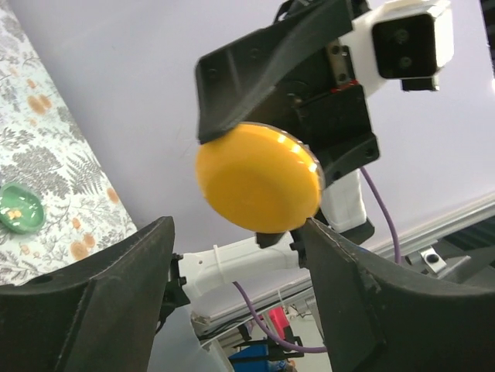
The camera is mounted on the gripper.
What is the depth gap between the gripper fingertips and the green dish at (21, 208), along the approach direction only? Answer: I'd say 16.5 cm.
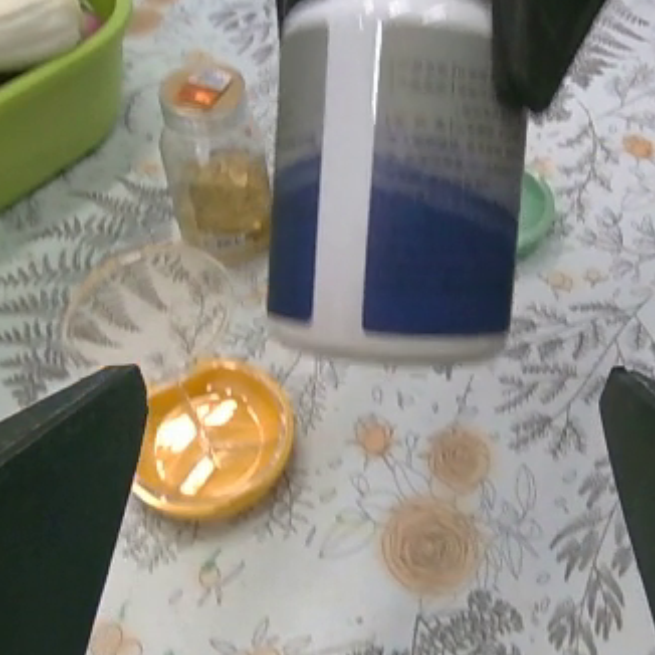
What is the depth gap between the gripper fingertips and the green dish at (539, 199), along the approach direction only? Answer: I'd say 23.2 cm.
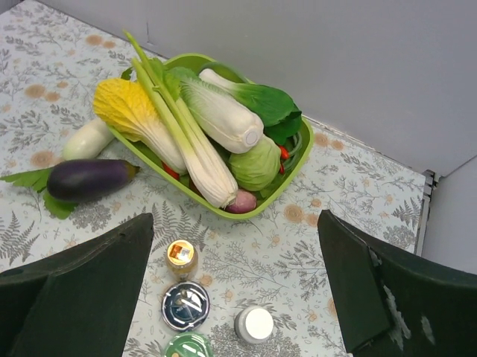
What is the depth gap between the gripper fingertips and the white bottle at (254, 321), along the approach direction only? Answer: I'd say 2.7 cm.
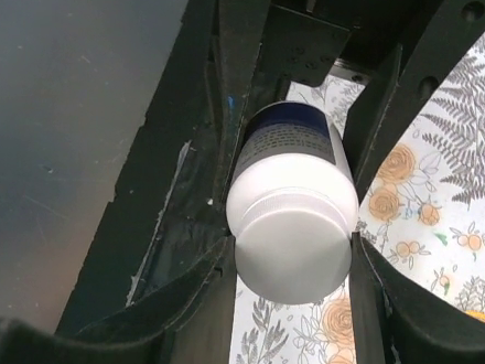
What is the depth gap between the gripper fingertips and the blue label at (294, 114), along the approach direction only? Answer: I'd say 6.3 cm.
